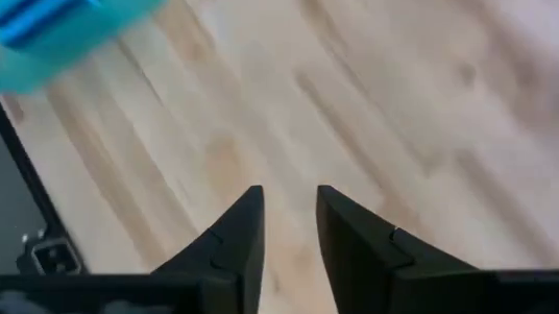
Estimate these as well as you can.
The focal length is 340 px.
1. What's the depth of pixel column 223, row 180 in this frame?
about 35.6 cm
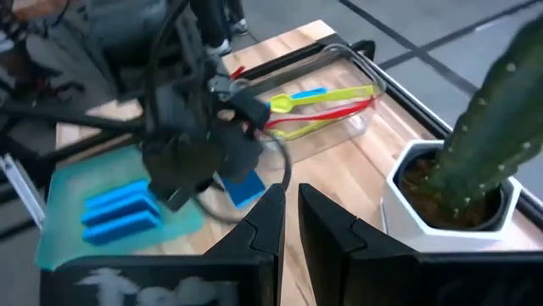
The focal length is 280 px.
2. What's the depth of pixel column 422, row 78 in this frame?
about 176.1 cm
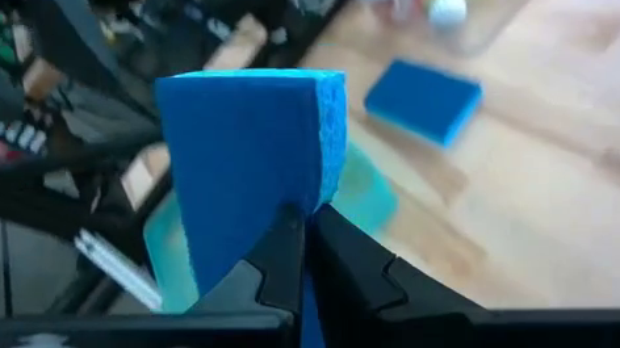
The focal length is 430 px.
3. What's the depth of pixel column 124, row 306 in this frame?
about 56.9 cm
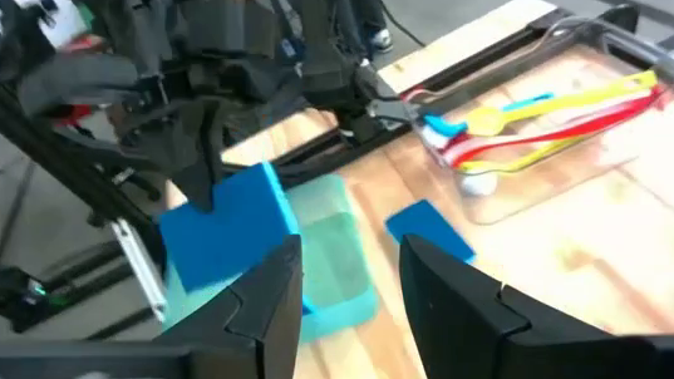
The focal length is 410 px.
4. What's the depth of pixel column 451, row 168 in this frame?
about 51.8 cm
